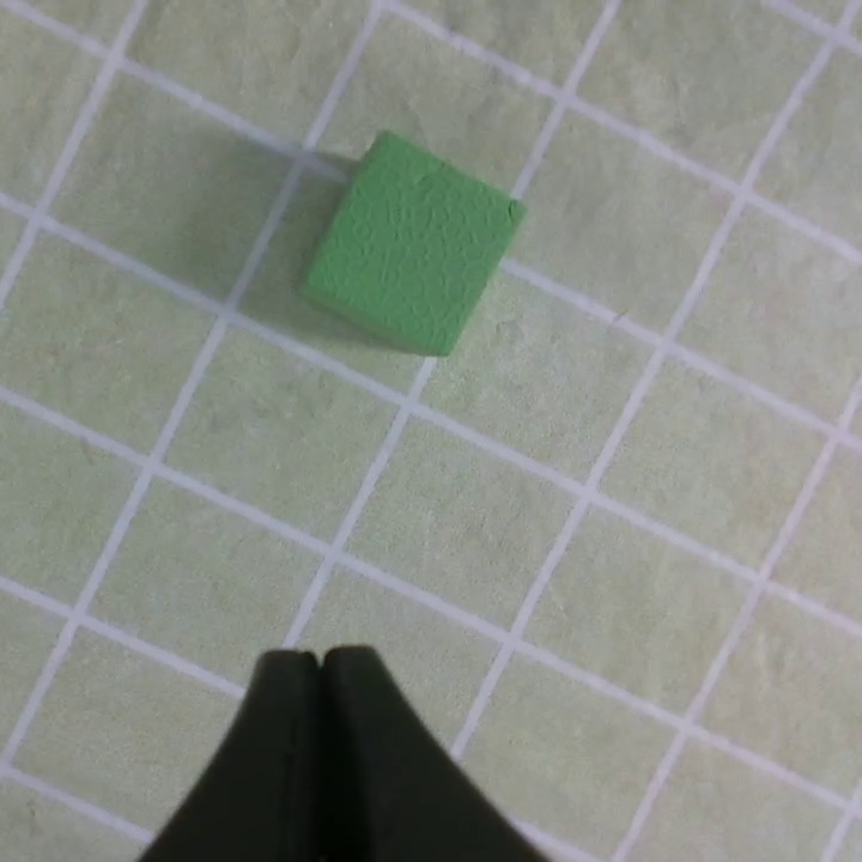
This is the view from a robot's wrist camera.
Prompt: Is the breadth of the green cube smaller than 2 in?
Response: Yes.

